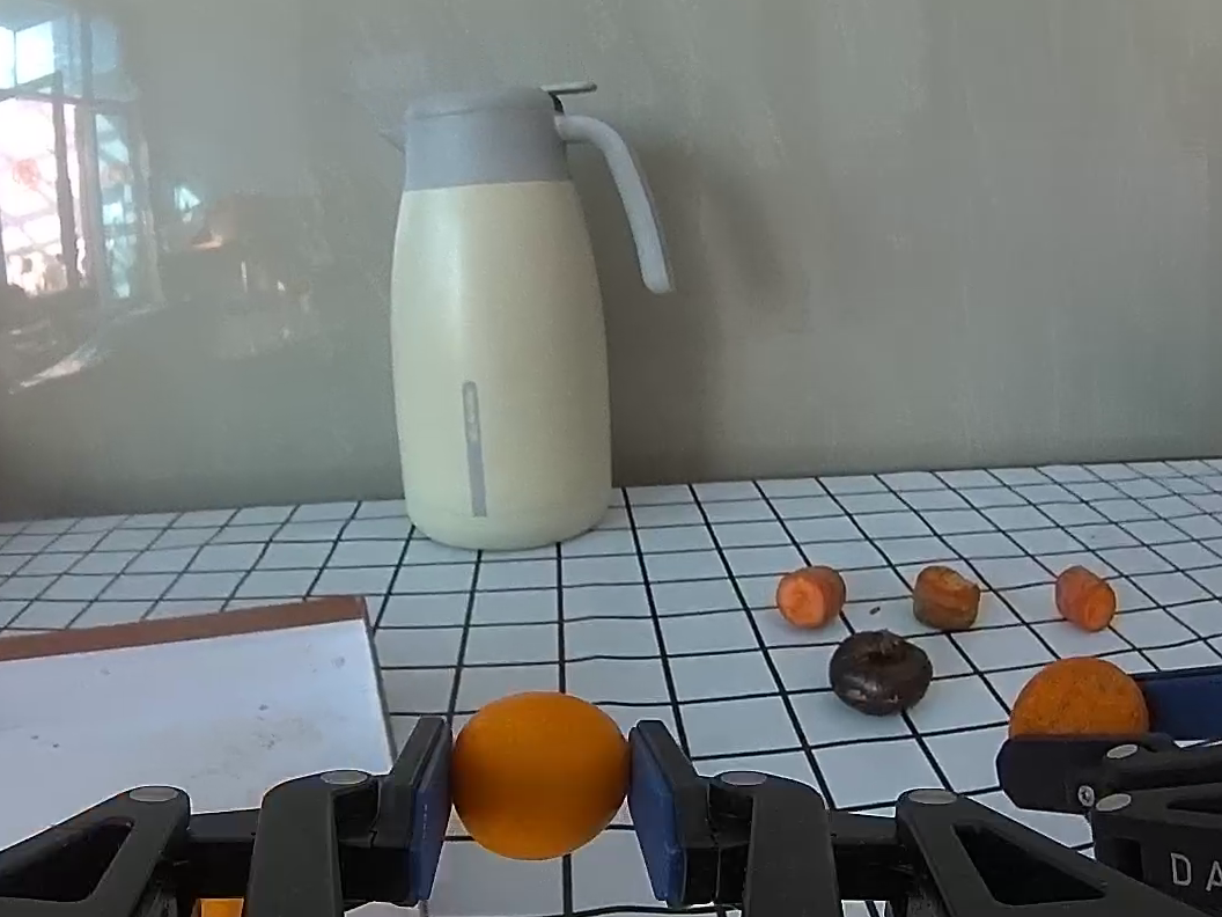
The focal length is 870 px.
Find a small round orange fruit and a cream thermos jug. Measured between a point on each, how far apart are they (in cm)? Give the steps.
Small round orange fruit: pixel (539, 764), depth ≈ 13.6 cm
Cream thermos jug: pixel (494, 294), depth ≈ 47.2 cm
Gap across the image ≈ 17.2 cm
Depth gap = 47.2 − 13.6 = 33.6 cm
Distance = √(gap across the image² + depth gap²) = √(17.2² + 33.6²) = 37.7 cm
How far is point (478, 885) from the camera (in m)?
0.264
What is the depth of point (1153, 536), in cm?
47.2
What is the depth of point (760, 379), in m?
0.626
